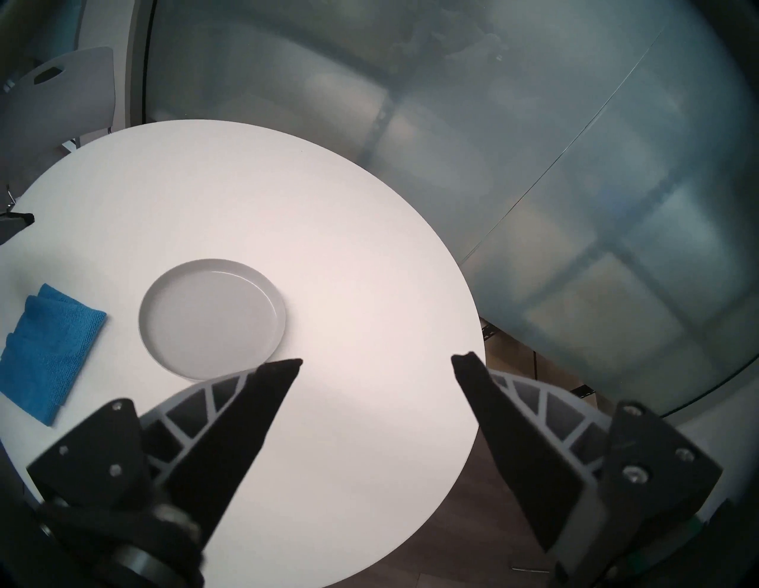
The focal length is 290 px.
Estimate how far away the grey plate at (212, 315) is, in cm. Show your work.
Actual span ≈ 18.8 cm
Edge pixels: (140, 334), (282, 299)
Span in pixels = √((282 - 140)² + (334 - 299)²) = 146 px
Depth = focal length · actual span / span in pixels = 290 · 18.8 / 146 = 37.3 cm
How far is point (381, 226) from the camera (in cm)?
66.7
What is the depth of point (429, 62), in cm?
65.9
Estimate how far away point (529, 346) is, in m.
1.122
